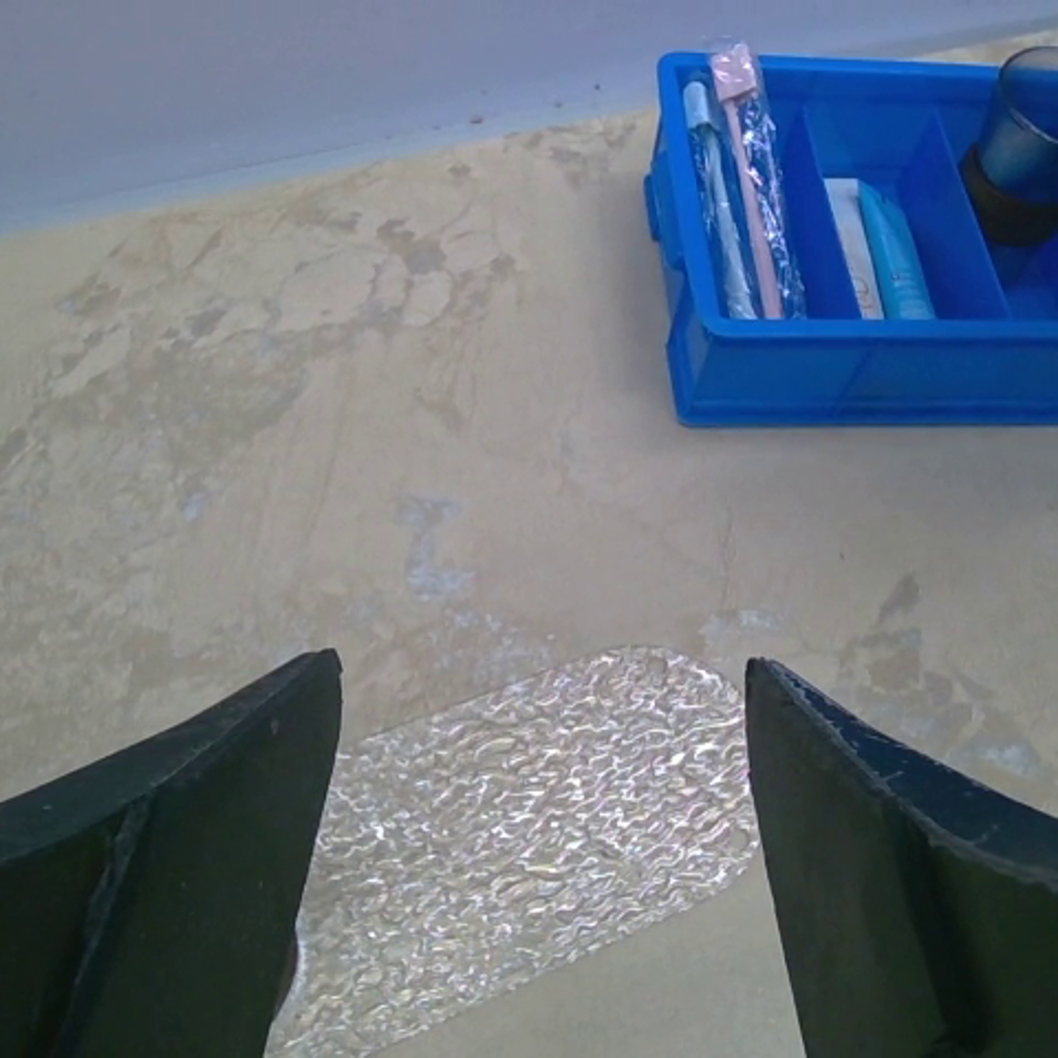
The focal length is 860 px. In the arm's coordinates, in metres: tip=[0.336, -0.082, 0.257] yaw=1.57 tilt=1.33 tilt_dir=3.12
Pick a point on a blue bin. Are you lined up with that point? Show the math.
Blue bin: pixel (1054, 342)
Where the gripper would land, going straight down: (522, 864)
Offset right in the image: about 0.250 m
Offset up in the image: about 0.229 m
Image right, in the arm's axes = (cos(yaw), sin(yaw)) = (cos(1.57), sin(1.57)) = (0.001, 1.000)
Image up, in the arm's axes = (-sin(yaw), cos(yaw)) = (-1.000, 0.001)
Move = offset right * image right + offset up * image up = 0.250 * (0.001, 1.000) + 0.229 * (-1.000, 0.001) = (-0.229, 0.250) m
New position = tip + move = (0.336, -0.082) + (-0.229, 0.250) = (0.107, 0.168) m
Distance to move = sqrt((-0.229)^2 + 0.250^2) = 0.339 m
Lined up (within 0.02 m)? 0.339 >= 0.02, so no
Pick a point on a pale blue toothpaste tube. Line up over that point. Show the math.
Pale blue toothpaste tube: pixel (898, 270)
Where the gripper would land, going straight down: (522, 864)
Offset right in the image: about 0.204 m
Offset up in the image: about 0.315 m
Image right, in the arm's axes = (cos(yaw), sin(yaw)) = (cos(1.57), sin(1.57)) = (0.001, 1.000)
Image up, in the arm's axes = (-sin(yaw), cos(yaw)) = (-1.000, 0.001)
Move = offset right * image right + offset up * image up = 0.204 * (0.001, 1.000) + 0.315 * (-1.000, 0.001) = (-0.315, 0.204) m
New position = tip + move = (0.336, -0.082) + (-0.315, 0.204) = (0.021, 0.122) m
Distance to move = sqrt((-0.315)^2 + 0.204^2) = 0.375 m
Already lined up (within 0.02 m)? 0.375 >= 0.02, so no
